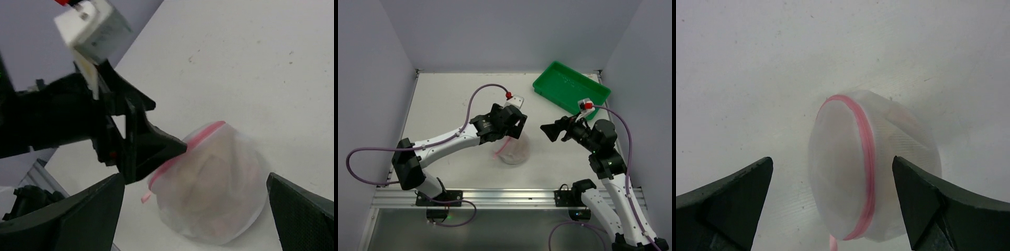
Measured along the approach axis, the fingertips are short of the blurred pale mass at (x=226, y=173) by 10cm.
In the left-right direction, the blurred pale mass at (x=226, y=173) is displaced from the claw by 4cm right.
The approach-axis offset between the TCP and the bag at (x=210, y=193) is 8cm.
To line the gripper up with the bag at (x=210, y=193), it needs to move 2cm right.
